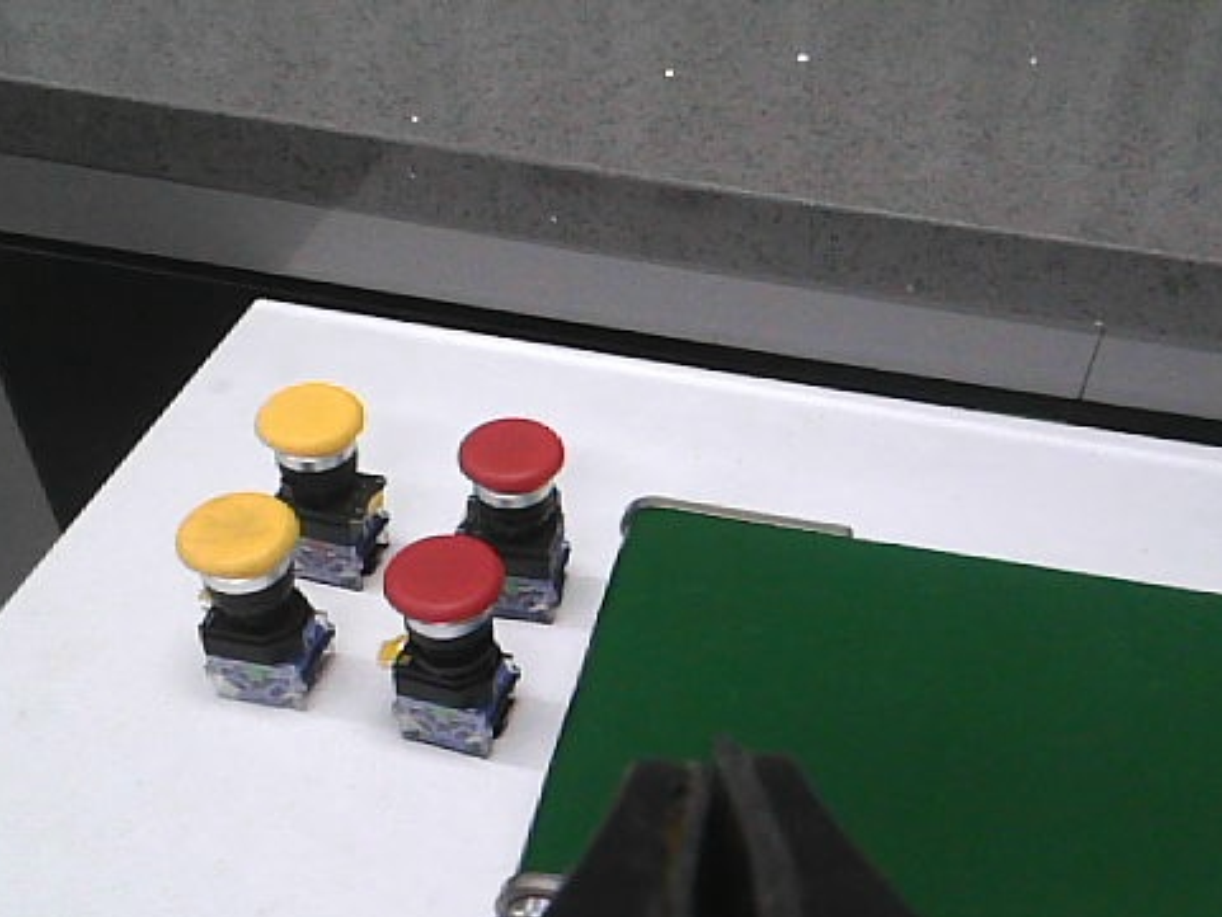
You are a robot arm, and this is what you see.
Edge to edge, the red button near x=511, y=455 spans four centimetres.
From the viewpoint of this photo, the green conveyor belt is thirty-seven centimetres away.
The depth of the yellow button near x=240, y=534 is forty-one centimetres.
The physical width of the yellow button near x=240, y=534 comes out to four centimetres.
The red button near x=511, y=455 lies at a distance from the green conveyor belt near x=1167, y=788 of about twenty-four centimetres.
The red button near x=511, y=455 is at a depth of forty-five centimetres.
